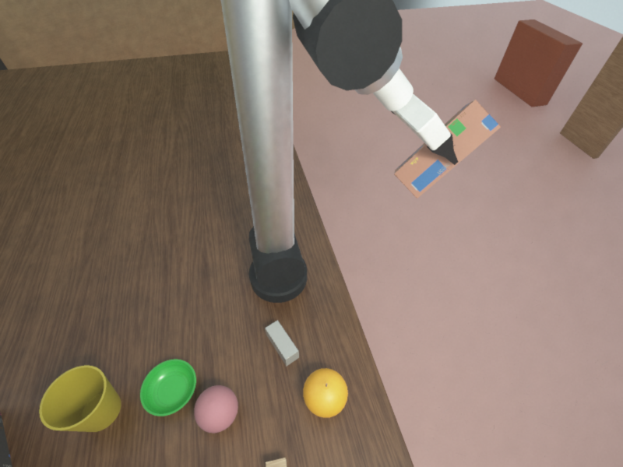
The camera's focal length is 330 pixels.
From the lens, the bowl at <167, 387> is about 0.572 meters away.
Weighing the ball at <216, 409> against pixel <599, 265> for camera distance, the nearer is the ball at <216, 409>.
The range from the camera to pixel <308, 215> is 0.849 meters.
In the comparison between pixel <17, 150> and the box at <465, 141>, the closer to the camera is the box at <465, 141>.
